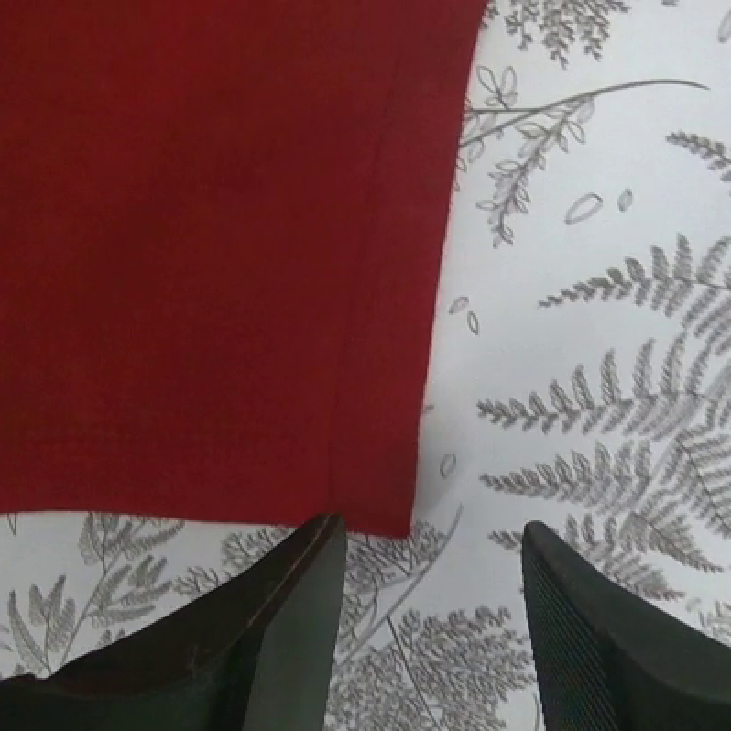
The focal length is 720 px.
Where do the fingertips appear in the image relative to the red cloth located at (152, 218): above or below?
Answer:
In the image, the fingertips are below the red cloth located at (152, 218).
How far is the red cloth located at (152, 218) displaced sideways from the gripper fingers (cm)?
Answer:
5.5 cm to the left, approximately.
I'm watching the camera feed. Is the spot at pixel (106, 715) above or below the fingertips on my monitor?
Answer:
In the 2D image, the spot at pixel (106, 715) is below the fingertips.
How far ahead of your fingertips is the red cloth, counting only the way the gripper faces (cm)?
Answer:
Close to 4.3 cm.
